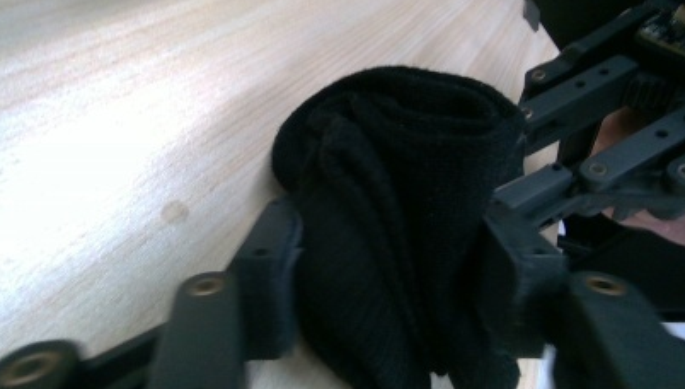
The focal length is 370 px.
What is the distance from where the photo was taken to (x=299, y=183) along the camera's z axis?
0.092m

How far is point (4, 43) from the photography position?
8.3 centimetres

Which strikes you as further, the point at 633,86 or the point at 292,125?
the point at 633,86

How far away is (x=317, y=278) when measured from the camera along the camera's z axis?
82mm

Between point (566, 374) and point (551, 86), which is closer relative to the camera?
point (566, 374)

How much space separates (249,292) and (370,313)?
1.09 inches

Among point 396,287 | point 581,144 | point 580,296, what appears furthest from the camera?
point 581,144

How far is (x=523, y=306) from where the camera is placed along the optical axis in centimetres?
6.8

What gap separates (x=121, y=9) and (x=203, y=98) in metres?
0.031

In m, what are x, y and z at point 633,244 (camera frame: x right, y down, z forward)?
(0.266, 0.046, 0.330)

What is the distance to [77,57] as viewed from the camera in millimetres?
91

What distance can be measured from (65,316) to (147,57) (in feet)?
0.225

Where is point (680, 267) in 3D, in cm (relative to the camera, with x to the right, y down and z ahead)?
(28.6, 6.1, 30.6)

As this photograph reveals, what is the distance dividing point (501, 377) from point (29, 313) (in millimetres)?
100

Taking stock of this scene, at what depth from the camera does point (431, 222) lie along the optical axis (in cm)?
7.9

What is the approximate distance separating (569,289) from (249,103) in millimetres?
99

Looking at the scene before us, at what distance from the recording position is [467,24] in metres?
0.248

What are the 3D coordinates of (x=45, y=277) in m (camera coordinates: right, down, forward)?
(-0.059, 0.016, 0.073)

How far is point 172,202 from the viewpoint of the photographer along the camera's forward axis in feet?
0.305

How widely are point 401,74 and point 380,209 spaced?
0.034 m

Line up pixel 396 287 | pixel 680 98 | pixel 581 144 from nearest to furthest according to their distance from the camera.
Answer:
pixel 396 287
pixel 680 98
pixel 581 144

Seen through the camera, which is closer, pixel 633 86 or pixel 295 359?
pixel 295 359

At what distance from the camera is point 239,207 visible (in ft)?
0.339
